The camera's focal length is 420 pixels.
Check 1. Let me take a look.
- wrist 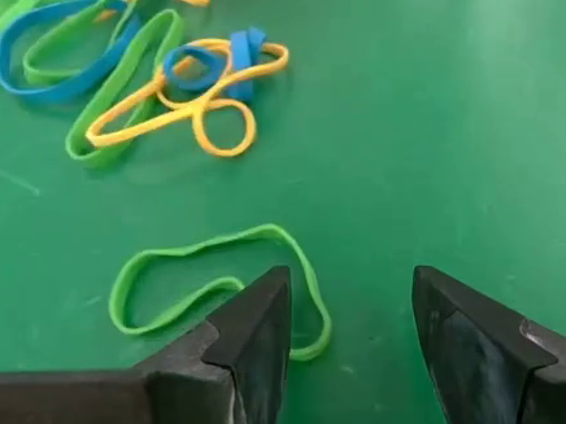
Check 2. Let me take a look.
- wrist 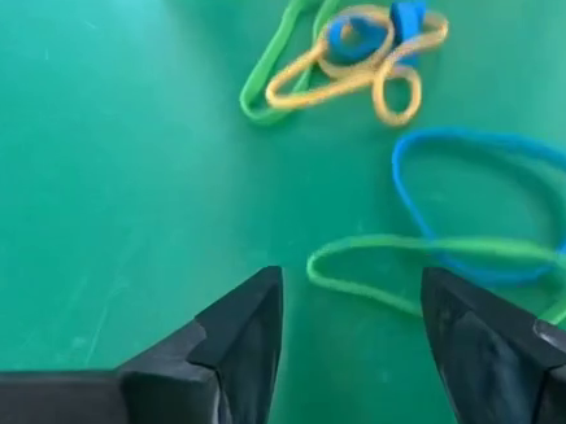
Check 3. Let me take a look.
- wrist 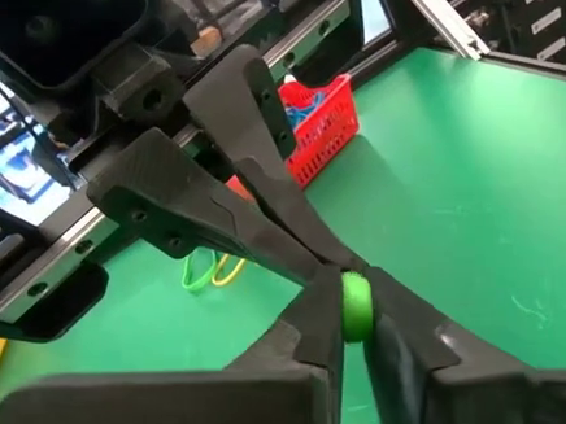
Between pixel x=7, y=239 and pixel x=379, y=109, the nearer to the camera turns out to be pixel x=7, y=239.
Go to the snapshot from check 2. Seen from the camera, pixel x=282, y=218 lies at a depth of 143 millimeters.
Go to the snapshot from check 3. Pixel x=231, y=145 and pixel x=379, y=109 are 346 millimeters apart.
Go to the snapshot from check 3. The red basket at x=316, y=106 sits 396 millimeters from the camera.
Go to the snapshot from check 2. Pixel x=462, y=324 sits 79 millimeters from the camera.
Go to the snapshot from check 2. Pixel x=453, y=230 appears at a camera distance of 132 millimeters.
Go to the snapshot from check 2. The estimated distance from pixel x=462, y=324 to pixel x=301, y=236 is 68 millimeters.
